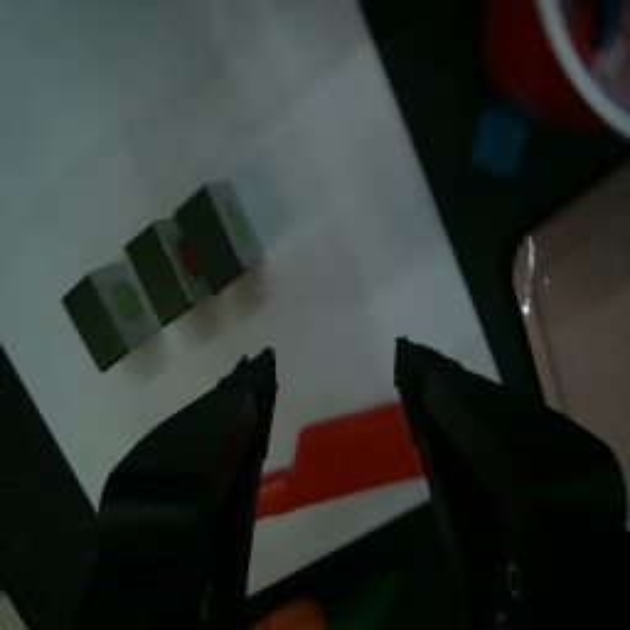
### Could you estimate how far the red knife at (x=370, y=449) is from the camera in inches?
9.1 inches

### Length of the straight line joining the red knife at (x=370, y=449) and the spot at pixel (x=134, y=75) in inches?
8.2 inches

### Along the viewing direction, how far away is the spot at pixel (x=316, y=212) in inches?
8.3 inches

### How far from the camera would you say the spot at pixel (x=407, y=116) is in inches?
8.0 inches

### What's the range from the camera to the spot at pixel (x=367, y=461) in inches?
9.1 inches

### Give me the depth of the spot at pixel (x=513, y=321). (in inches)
8.5 inches

